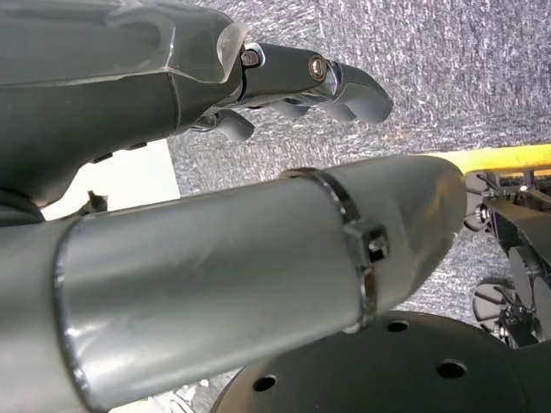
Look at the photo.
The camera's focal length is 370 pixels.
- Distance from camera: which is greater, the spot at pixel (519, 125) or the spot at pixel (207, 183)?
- the spot at pixel (207, 183)
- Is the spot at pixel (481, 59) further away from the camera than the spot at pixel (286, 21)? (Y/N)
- N
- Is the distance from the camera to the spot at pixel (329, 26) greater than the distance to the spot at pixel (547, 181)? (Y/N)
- Y
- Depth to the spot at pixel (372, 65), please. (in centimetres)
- 60.7 cm
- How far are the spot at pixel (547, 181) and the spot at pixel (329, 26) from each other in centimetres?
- 42.3 cm
